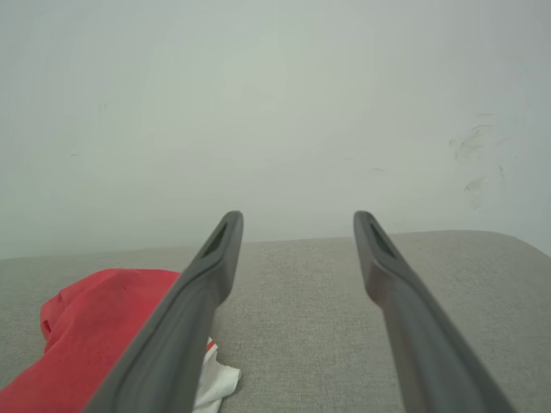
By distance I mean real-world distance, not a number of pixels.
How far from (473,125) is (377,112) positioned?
0.636 feet

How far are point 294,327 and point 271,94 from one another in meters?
0.429

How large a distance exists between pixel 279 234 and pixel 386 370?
17.00 inches

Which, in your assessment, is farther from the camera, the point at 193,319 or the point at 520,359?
the point at 520,359

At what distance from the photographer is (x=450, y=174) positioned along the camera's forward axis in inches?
22.02

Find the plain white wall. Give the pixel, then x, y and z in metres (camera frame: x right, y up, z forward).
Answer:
[297, 103], at (0.044, 0.202, 0.545)

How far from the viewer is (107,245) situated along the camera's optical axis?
708 millimetres

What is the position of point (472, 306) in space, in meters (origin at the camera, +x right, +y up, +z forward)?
(0.212, -0.108, 0.285)

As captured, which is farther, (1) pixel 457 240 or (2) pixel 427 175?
(2) pixel 427 175

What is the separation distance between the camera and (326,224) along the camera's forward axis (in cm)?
62.8

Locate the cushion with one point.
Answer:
[302,321]

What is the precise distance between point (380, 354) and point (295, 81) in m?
0.473

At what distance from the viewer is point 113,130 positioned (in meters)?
0.605

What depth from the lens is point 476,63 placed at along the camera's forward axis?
48.4cm

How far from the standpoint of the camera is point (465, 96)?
0.506 meters

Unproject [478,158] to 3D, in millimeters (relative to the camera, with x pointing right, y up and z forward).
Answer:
(417, 100, 541)

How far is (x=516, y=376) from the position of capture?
209 mm

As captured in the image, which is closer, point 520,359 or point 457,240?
point 520,359

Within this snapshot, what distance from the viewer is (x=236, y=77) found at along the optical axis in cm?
54.1
